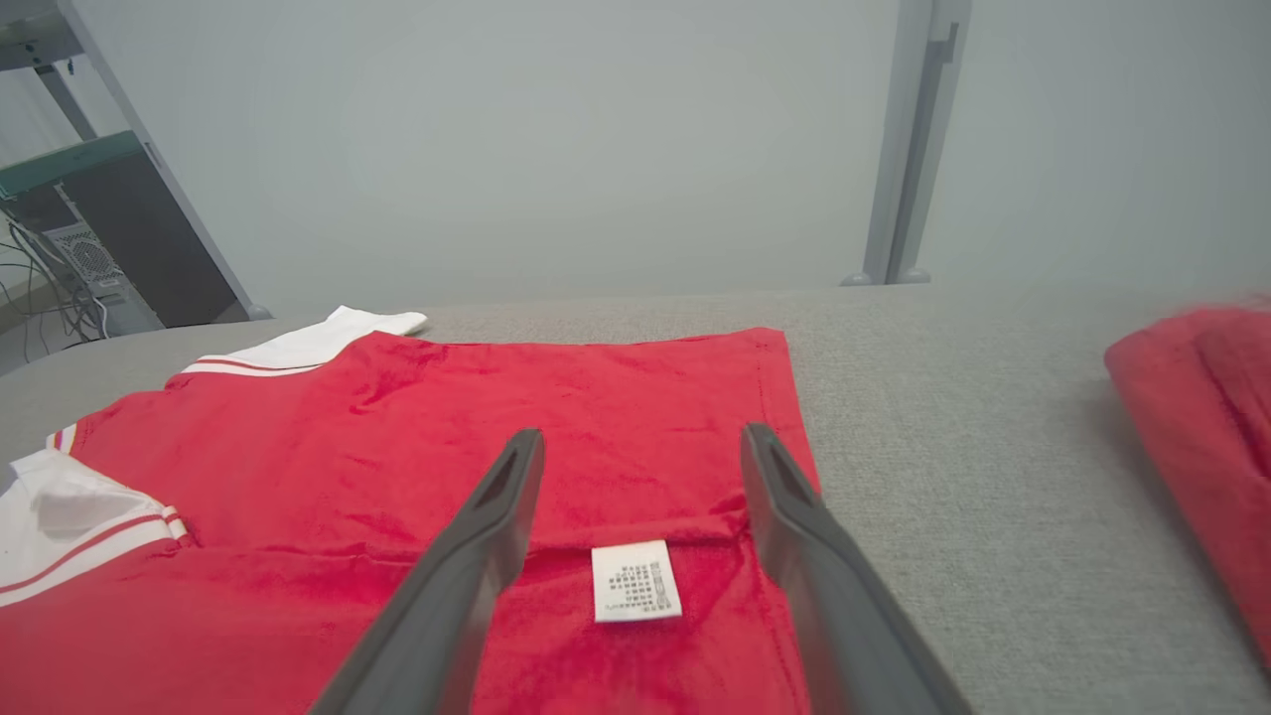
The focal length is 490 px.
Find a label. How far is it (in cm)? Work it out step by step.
Pixel: (636, 582)
Opposite edges: (593, 587), (673, 578)
Apparent span = sqrt((673 - 593)^2 + (587 - 578)^2) = 81 px
Actual span: about 2.7 cm
Depth = focal length * actual span / apparent span = 490 * 2.7 / 81 = 16.3 cm
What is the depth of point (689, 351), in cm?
28.4
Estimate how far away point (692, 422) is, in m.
0.24
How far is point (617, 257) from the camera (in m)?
0.67
